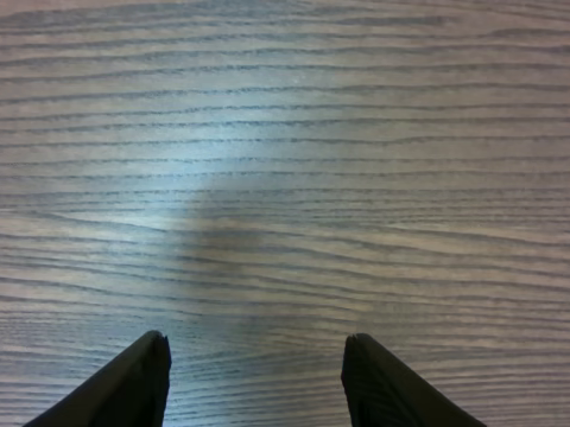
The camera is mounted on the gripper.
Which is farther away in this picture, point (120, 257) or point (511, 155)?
point (511, 155)

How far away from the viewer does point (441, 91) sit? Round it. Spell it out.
twenty-two centimetres

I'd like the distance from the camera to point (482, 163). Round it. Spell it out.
twenty-three centimetres

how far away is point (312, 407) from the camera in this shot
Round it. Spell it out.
twenty-two centimetres

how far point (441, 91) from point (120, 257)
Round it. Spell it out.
twenty centimetres

